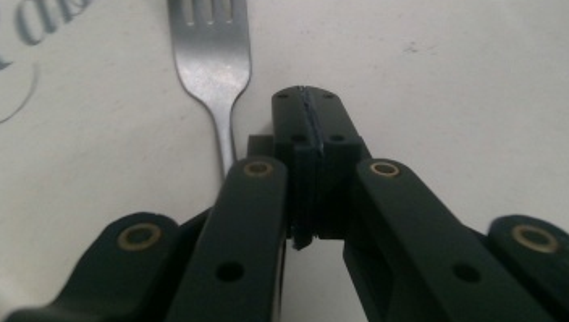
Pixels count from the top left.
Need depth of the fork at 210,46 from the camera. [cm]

About 10.8cm.

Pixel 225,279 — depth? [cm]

About 5.6cm.

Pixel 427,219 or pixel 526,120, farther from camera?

Pixel 526,120.

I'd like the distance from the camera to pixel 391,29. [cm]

About 12.3cm.

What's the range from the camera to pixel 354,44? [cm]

About 11.9cm.

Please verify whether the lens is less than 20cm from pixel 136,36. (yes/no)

Yes.

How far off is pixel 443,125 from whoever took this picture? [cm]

About 12.7cm.

